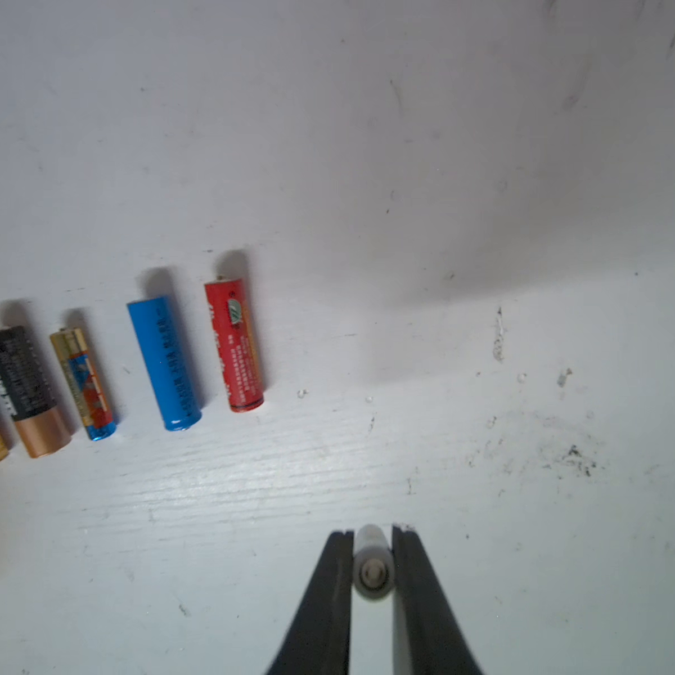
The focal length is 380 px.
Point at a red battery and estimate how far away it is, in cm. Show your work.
Position in the image: (235, 345)
Edge pixels: (222, 280), (250, 410)
Apparent span = √((250 - 222)² + (410 - 280)²) = 133 px
Physical span ≈ 4.6 cm
Depth = focal length × physical span / apparent span = 380 × 4.6 / 133 = 13.1 cm
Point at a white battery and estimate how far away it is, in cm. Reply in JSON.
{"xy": [373, 568], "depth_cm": 8.1}
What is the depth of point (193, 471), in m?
0.162
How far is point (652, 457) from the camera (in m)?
0.166
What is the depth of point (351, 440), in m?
0.160
